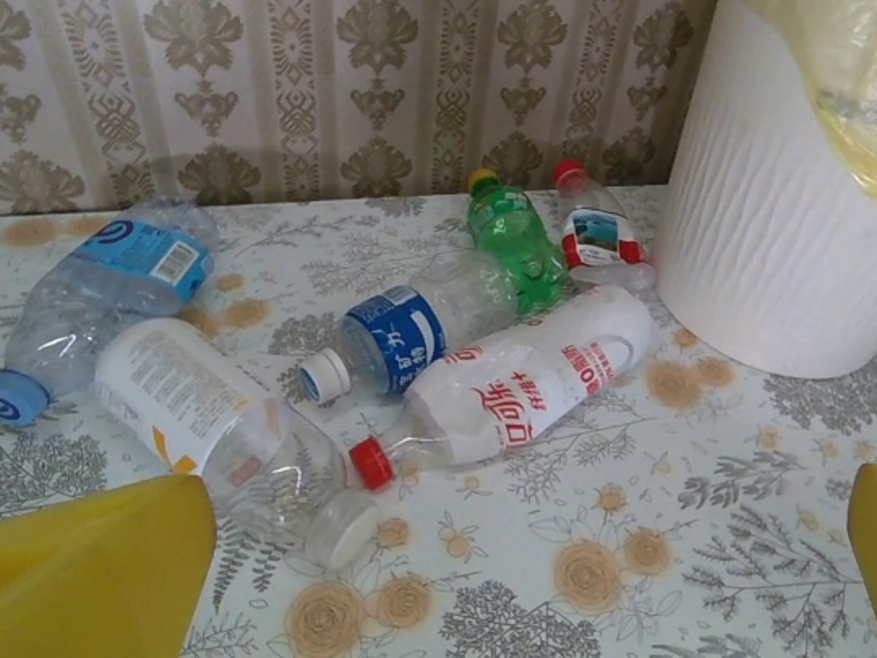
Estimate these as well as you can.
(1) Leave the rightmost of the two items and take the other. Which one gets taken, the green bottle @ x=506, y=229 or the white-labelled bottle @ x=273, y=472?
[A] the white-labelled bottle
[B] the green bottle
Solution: [A] the white-labelled bottle
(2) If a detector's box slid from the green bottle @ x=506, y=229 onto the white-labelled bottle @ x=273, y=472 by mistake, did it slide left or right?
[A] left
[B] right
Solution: [A] left
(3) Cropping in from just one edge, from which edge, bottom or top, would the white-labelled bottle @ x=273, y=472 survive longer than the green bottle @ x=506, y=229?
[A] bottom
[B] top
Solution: [B] top
